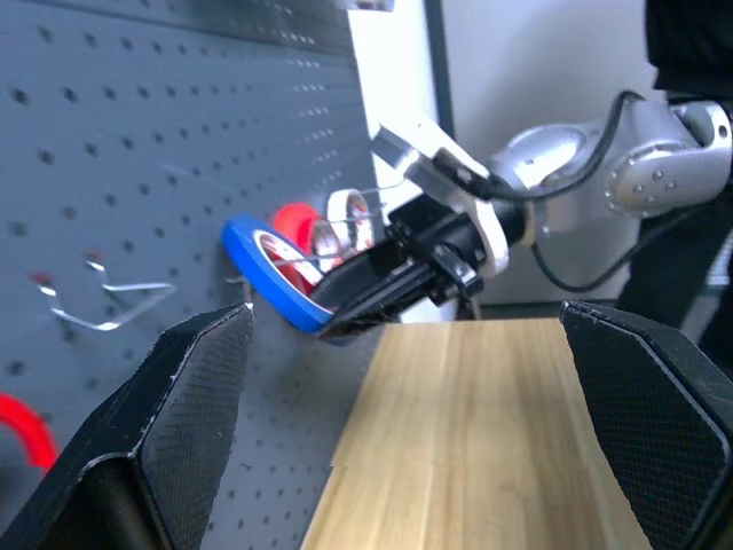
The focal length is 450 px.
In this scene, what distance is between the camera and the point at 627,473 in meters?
0.079

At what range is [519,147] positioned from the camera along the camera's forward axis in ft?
0.955

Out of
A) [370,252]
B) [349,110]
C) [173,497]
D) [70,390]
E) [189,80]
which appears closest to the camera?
[173,497]

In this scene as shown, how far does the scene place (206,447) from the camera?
77mm

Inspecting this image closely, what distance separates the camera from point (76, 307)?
19.1cm

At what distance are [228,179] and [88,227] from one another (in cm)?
11.7

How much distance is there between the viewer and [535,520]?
1.152 ft

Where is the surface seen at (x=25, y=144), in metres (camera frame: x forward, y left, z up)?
(0.174, 0.134, 0.053)

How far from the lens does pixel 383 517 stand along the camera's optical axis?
1.230 feet

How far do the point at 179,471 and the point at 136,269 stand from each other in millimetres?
182

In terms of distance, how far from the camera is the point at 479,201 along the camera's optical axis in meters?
0.272

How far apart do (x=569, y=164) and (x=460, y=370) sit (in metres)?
0.322

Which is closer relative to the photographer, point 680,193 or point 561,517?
point 680,193

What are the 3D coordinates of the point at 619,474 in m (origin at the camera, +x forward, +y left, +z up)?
(0.082, -0.046, -0.036)

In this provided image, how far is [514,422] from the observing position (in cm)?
45.3

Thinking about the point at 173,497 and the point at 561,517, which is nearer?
the point at 173,497

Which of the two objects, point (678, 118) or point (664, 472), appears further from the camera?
point (678, 118)

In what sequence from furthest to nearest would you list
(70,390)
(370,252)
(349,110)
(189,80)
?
(349,110) > (370,252) > (189,80) > (70,390)

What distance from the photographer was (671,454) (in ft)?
0.221

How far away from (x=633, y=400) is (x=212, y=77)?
30.1 centimetres

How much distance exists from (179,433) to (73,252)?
161mm

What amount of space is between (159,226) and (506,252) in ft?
0.675

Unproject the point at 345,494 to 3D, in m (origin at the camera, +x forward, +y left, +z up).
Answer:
(0.404, 0.020, -0.194)
